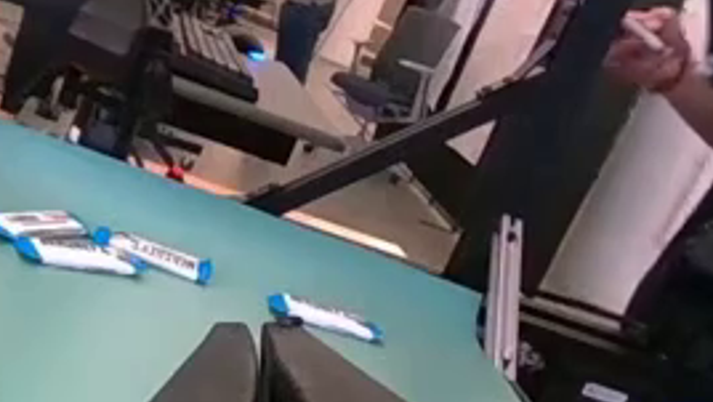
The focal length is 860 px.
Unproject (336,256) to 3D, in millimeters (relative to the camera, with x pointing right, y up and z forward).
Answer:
(-24, -55, 867)

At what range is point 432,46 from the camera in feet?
17.286

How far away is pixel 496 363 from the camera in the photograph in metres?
0.788

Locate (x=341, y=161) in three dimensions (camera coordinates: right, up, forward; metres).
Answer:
(-0.019, 0.040, 0.877)

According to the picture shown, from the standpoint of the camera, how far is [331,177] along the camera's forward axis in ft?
2.858

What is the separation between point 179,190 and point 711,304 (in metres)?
0.542

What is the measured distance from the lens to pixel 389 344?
71.3cm

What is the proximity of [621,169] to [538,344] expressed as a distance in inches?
132.26

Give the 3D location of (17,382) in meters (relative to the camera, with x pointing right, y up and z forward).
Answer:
(-0.179, -0.096, 0.431)

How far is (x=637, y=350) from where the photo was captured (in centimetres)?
90.6

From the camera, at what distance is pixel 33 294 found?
1.728 feet

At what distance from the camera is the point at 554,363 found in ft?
2.876

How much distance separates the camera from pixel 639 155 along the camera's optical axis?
403.3cm

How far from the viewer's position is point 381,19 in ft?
17.877

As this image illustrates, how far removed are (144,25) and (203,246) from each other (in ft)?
0.636

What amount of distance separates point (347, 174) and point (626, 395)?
1.111 feet
